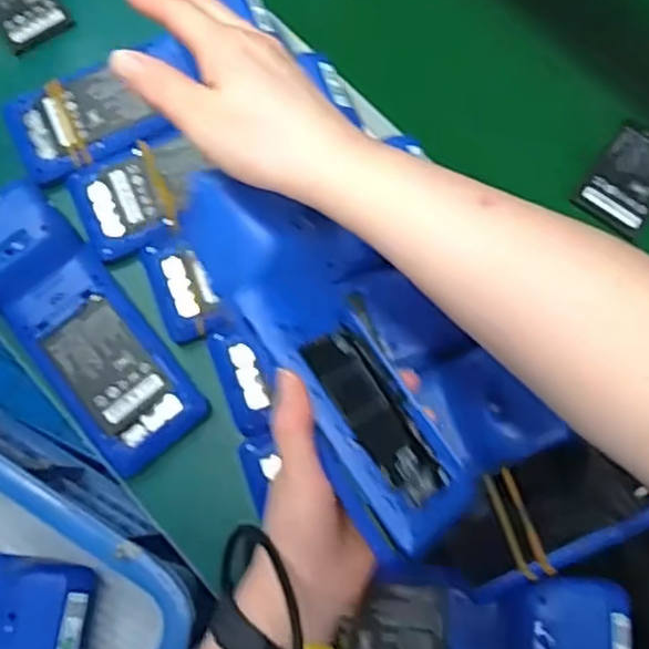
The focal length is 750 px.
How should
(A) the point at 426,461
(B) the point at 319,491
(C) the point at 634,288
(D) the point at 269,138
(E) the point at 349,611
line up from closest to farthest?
(C) the point at 634,288 → (D) the point at 269,138 → (B) the point at 319,491 → (A) the point at 426,461 → (E) the point at 349,611

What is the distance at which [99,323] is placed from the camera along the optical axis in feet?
1.804

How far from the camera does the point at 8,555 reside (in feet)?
1.956

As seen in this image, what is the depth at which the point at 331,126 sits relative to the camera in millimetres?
325

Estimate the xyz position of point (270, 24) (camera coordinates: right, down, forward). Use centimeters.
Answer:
(-4.2, -23.3, 56.4)

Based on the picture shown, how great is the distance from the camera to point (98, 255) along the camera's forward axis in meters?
0.561

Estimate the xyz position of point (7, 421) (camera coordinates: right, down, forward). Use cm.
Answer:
(-26.1, 7.9, 62.5)

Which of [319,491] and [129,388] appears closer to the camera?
[319,491]

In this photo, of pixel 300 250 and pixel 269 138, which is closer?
pixel 269 138

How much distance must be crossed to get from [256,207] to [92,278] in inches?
8.34

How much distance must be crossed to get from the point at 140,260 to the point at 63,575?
9.19 inches

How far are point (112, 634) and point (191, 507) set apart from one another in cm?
13.4

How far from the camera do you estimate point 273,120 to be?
0.324 metres

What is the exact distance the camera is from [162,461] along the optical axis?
0.547 m

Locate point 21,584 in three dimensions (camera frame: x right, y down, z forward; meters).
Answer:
(-0.215, 0.184, 0.549)

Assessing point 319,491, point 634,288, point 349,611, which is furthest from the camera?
point 349,611

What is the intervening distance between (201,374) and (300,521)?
0.207 m

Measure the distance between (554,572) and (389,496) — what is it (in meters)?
0.153

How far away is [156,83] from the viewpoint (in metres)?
0.330

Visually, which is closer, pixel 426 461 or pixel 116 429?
pixel 426 461

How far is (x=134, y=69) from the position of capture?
0.334 m

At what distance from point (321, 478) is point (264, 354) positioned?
70 mm

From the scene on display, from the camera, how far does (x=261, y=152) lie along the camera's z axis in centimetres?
32.4
